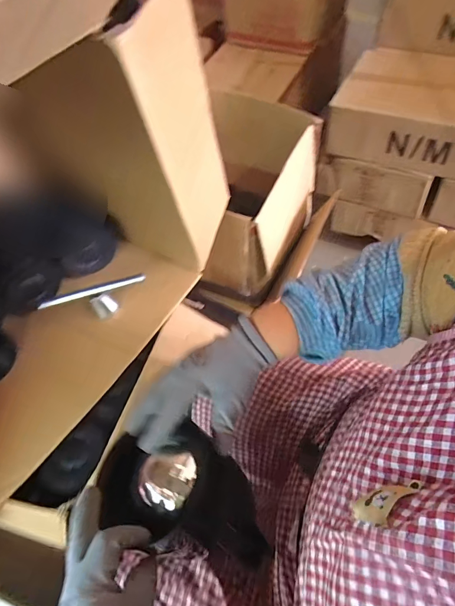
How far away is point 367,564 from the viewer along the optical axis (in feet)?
0.713

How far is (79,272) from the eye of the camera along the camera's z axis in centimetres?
84.8

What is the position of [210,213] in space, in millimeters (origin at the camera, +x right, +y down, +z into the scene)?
(-34, -208, 929)

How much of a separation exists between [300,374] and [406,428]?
0.279 metres

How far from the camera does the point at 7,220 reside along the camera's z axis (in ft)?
2.449

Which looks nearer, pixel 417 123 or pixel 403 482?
pixel 403 482

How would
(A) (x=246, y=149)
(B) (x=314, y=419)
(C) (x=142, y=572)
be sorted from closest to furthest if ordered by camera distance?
1. (C) (x=142, y=572)
2. (B) (x=314, y=419)
3. (A) (x=246, y=149)

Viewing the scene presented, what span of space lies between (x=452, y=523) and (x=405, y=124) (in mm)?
1443

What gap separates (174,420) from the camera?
0.369 meters

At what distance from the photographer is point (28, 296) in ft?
2.613

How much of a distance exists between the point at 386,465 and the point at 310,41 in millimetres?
2271

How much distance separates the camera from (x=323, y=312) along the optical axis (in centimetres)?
37.6

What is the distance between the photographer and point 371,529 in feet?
0.721

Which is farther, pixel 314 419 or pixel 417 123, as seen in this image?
pixel 417 123

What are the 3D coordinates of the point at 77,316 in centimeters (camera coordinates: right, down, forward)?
(-29.8, 3.2, 78.9)

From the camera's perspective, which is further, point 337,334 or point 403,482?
point 337,334

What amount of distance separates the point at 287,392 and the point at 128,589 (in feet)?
1.016

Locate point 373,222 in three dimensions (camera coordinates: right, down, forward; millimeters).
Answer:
(636, -341, 1623)

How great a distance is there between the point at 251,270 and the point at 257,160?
0.572 metres

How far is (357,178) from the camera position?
4.942ft

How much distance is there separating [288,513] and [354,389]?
0.614 ft

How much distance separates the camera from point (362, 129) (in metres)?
1.391

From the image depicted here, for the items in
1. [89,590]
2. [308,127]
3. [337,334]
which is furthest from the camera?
[308,127]
